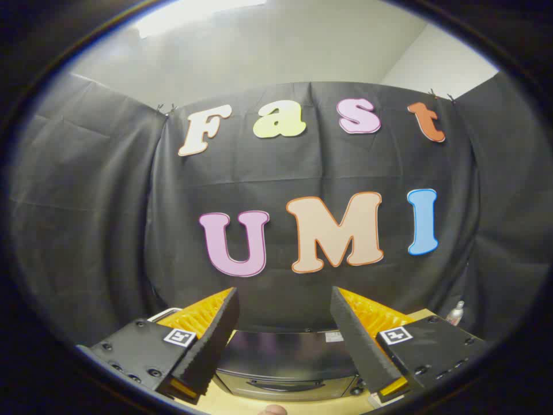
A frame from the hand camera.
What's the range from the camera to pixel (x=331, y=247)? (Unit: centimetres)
65.8

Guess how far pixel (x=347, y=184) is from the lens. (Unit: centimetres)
67.8

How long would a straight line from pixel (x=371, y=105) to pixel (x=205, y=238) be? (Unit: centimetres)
104.0

